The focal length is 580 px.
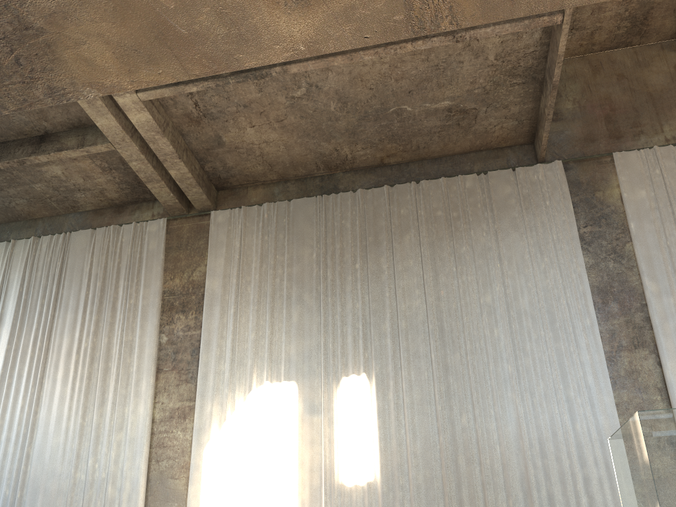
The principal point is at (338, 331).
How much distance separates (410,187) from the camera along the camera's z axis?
12.4 m

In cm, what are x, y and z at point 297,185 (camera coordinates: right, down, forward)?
(-93, -334, 1327)

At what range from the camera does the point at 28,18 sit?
328cm

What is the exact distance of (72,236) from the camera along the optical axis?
13.8m

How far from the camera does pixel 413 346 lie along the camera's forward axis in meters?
11.1

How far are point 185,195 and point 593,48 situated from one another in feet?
31.6

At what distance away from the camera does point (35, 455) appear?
38.7ft

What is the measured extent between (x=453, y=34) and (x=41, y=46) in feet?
24.5

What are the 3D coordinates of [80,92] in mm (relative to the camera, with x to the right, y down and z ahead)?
(-1682, -1561, 3785)

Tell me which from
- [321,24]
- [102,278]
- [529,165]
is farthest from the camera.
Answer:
[102,278]

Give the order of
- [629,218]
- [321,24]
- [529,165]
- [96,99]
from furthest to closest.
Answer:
[529,165] > [629,218] > [96,99] > [321,24]

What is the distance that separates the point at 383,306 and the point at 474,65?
470 centimetres

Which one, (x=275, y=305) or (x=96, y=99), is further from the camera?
(x=275, y=305)

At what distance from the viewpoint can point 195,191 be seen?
12.8 metres

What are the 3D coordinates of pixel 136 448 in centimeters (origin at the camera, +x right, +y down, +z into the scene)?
(-396, 229, 1140)

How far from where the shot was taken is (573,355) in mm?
10381

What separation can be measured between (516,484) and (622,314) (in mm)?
3749

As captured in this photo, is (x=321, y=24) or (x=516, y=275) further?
(x=516, y=275)

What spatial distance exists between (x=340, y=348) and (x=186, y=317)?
360 centimetres

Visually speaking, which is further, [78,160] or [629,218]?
[78,160]

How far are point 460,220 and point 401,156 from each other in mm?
2081

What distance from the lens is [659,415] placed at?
48256 millimetres

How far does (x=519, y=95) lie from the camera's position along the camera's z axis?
1118 cm
